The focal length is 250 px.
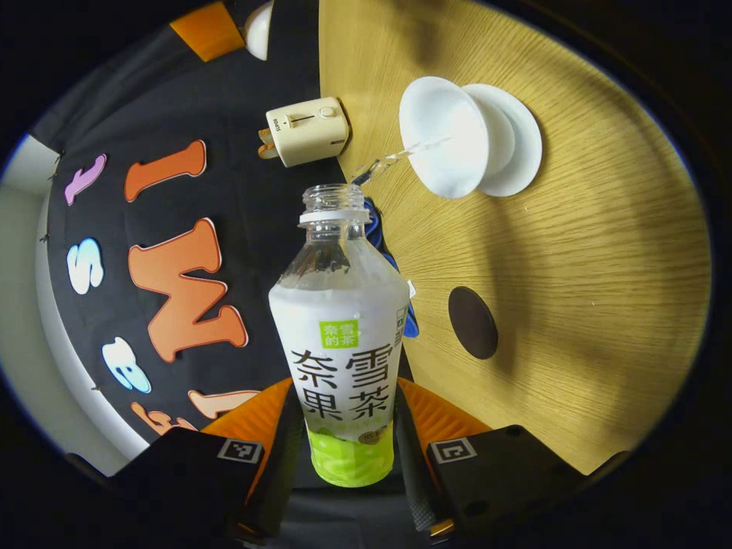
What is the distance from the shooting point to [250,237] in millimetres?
530

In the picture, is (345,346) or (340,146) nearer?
(345,346)

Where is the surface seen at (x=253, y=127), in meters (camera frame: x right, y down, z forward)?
(-0.278, -0.436, 0.472)

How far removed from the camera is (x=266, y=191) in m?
0.554

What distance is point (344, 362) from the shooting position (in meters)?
0.085

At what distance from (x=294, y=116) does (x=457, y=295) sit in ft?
1.455

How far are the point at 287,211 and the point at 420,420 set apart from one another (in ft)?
1.891

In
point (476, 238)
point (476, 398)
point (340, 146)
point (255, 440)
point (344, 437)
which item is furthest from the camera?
point (340, 146)

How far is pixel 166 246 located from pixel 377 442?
0.661m

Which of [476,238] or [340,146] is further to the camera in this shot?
[340,146]

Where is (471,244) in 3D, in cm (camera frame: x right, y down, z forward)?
(10.4, -3.4, 22.3)

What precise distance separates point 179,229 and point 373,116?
1.780 feet

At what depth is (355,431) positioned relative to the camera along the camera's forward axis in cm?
9.6

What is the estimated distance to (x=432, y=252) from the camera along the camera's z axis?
314 millimetres

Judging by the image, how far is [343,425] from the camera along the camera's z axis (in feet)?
0.309

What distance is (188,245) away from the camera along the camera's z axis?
1.590ft

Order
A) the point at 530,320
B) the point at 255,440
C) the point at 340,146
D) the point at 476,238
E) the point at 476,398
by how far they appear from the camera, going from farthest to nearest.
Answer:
the point at 340,146
the point at 476,398
the point at 476,238
the point at 530,320
the point at 255,440

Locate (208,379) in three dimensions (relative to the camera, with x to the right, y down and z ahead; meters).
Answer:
(-0.422, 0.326, 0.504)

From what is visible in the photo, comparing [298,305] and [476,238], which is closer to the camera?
[298,305]

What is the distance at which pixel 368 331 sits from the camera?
0.275 feet

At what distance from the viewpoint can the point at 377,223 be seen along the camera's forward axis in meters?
0.468

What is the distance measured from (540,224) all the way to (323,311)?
15.2 centimetres

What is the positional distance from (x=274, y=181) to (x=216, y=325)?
0.440 meters
